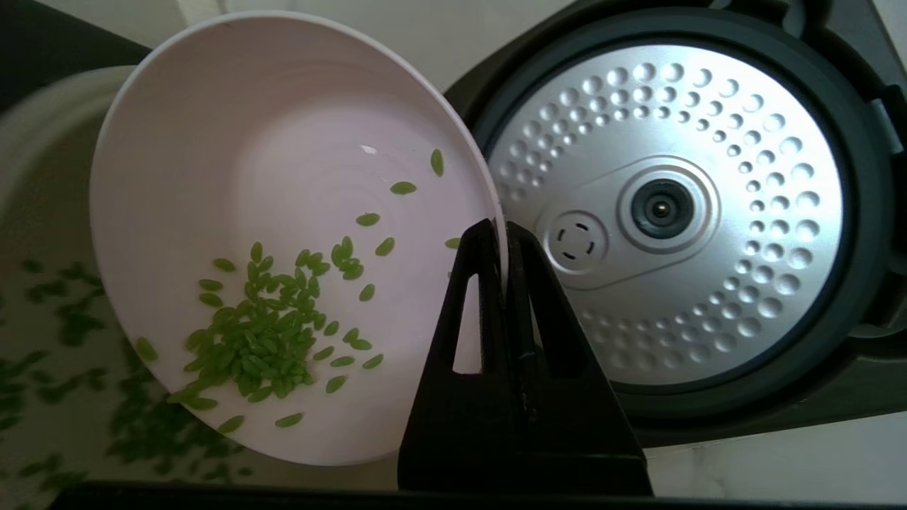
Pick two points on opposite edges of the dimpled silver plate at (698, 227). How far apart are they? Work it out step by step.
Actual span ≈ 18.3 cm
Edges: (590, 58), (773, 345)
Apparent span = sqrt((773 - 590)^2 + (345 - 58)^2) = 340 px
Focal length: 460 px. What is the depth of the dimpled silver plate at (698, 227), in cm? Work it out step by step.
Depth = focal length * actual span / apparent span = 460 * 18.3 / 340 = 24.8 cm
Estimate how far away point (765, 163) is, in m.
0.24
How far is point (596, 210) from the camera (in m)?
0.26
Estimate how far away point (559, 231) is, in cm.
27.3
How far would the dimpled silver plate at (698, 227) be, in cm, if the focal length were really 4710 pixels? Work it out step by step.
Depth = focal length * actual span / apparent span = 4710 * 18.3 / 340 = 253.5 cm
